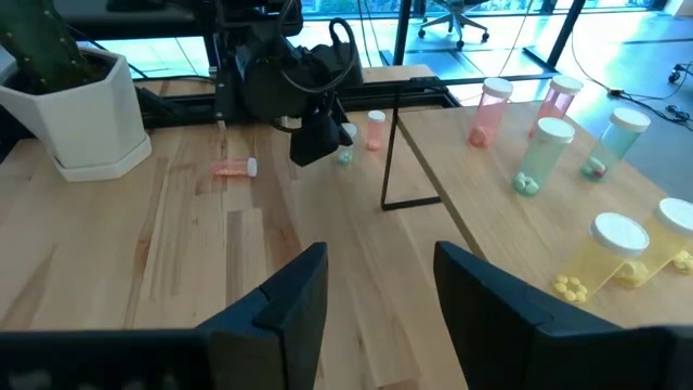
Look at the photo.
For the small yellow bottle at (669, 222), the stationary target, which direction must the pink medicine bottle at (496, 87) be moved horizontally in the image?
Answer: right
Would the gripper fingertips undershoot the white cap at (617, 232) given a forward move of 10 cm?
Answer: No.
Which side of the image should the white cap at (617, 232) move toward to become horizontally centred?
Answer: left
